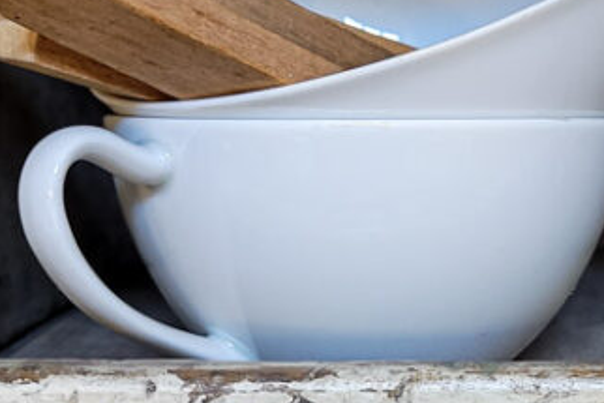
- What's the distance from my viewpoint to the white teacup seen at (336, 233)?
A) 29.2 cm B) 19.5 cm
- A
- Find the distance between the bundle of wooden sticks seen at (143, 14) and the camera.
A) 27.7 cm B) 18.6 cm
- A
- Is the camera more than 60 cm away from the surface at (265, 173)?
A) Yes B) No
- B
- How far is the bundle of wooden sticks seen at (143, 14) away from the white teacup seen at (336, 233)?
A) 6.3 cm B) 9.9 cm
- A
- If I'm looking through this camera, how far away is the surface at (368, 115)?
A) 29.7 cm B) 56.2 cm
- A
